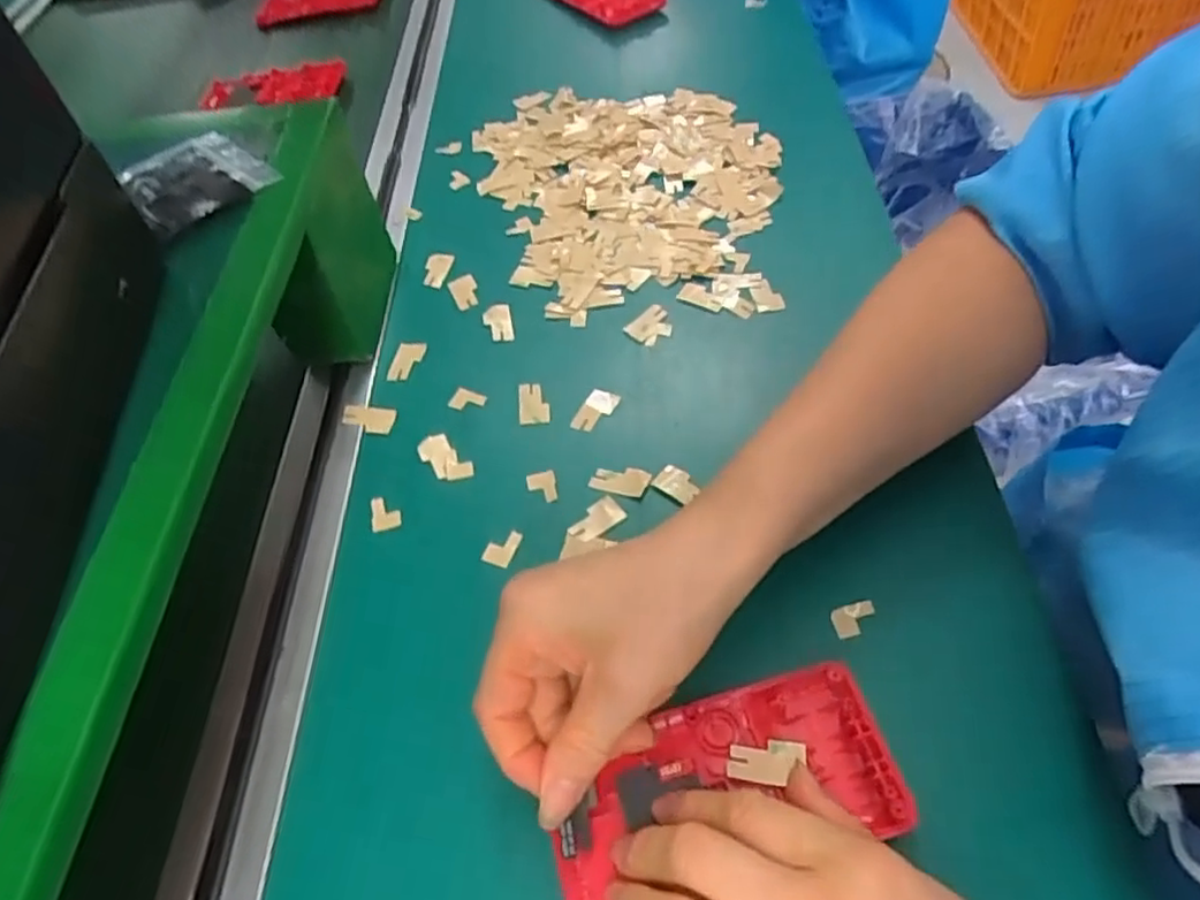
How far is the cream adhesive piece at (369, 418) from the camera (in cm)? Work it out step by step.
Endpoints: (342, 415), (395, 422)
Actual size ≈ 2.8 cm
Size in the image = √((395 − 342)² + (422 − 415)²) = 53 px
Focal length ≈ 770 px
Distance from the camera = focal length × actual size ÷ size in the image = 770 × 2.8 ÷ 53 = 40.7 cm
